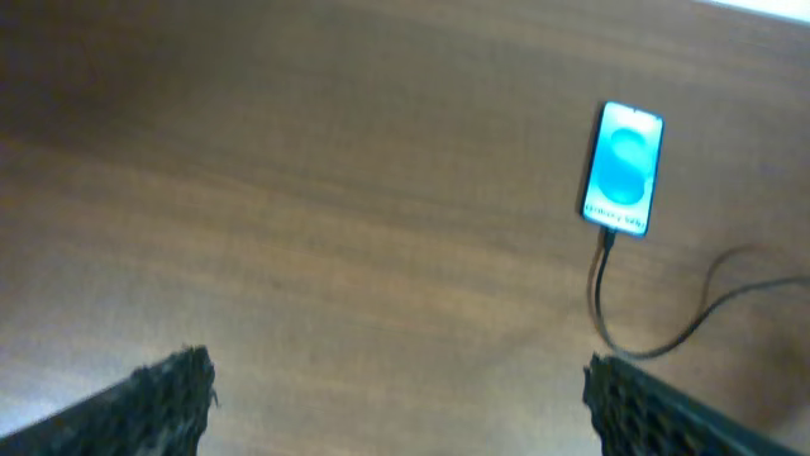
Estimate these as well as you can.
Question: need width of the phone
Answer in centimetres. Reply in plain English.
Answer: To grasp the phone, the gripper must open about 7.8 centimetres.

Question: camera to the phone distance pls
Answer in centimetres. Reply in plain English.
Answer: The camera is separated from the phone by 46.5 centimetres.

